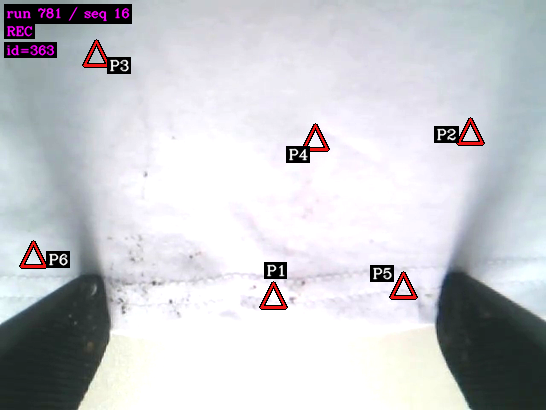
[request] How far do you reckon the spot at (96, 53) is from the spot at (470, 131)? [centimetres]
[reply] 9.6 centimetres
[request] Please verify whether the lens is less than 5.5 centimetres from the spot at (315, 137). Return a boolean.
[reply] False
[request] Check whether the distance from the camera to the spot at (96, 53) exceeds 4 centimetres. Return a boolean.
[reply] True
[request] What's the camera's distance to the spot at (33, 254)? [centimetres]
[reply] 12.1 centimetres
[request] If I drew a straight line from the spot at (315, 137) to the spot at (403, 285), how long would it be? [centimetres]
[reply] 5.1 centimetres
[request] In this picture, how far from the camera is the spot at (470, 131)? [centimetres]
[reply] 10.8 centimetres
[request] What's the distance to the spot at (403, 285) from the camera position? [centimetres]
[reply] 12.2 centimetres
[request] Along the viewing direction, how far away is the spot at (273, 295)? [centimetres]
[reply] 12.4 centimetres
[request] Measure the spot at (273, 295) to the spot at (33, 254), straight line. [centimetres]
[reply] 7.0 centimetres
